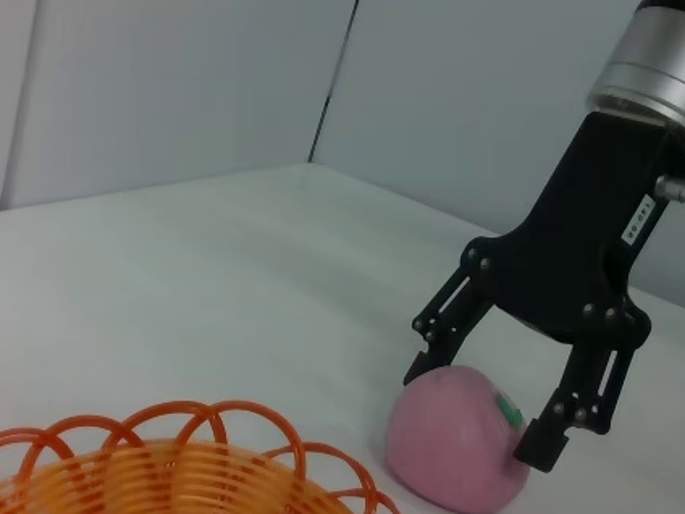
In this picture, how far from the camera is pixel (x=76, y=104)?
612 mm

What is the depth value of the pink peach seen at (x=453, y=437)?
404 mm

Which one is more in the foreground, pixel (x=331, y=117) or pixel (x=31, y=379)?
pixel (x=31, y=379)

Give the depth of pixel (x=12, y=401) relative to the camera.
396 mm

